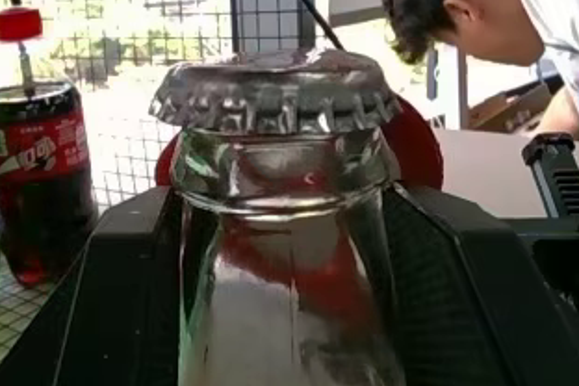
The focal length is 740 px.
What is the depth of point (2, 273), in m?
0.448
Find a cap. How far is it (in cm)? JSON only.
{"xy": [284, 91], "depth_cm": 8.7}
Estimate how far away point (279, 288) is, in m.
0.093
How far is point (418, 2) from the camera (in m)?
1.006
